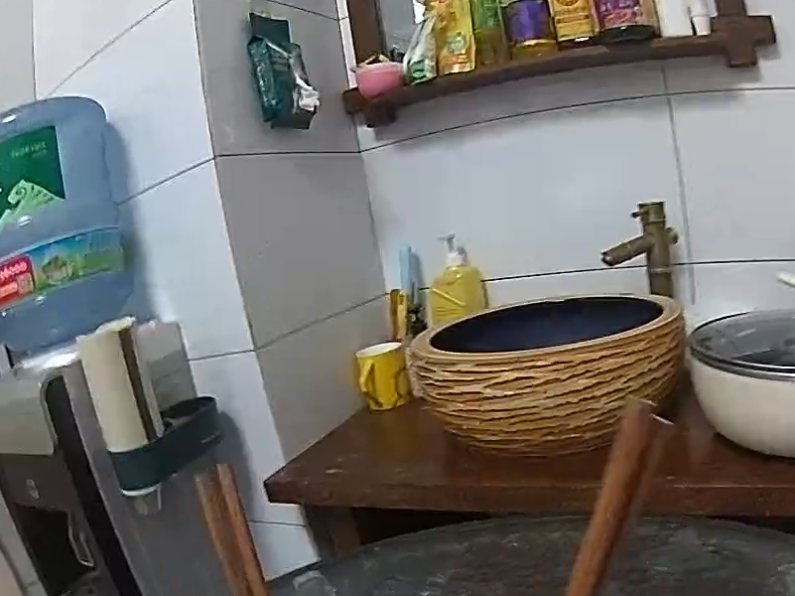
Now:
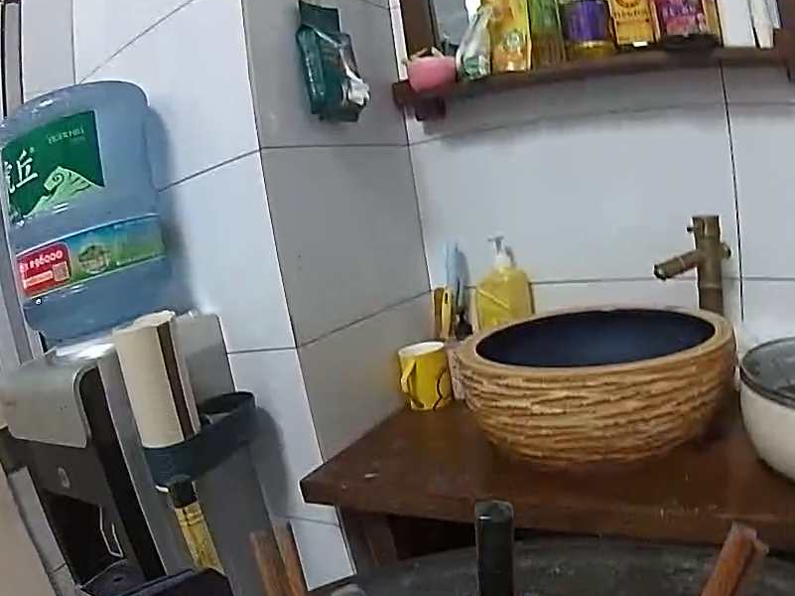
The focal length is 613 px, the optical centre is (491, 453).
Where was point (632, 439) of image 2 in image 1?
[586, 417]
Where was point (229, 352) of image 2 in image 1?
[191, 358]
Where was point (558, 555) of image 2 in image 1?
[516, 531]
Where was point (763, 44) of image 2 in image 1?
[701, 32]
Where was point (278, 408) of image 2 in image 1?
[239, 411]
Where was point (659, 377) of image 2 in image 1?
[607, 354]
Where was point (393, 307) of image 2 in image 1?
[350, 309]
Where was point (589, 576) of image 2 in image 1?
[547, 548]
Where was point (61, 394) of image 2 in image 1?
[27, 406]
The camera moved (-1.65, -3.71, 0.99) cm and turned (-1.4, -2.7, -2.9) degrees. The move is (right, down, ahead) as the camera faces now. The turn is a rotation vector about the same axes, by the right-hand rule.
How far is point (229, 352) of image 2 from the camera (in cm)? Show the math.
In image 1: (191, 358)
Lens distortion: too large to triangulate
Depth ≈ 92.5 cm
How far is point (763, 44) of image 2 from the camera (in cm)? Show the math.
In image 1: (701, 32)
Lens distortion: too large to triangulate
Depth ≈ 70.3 cm
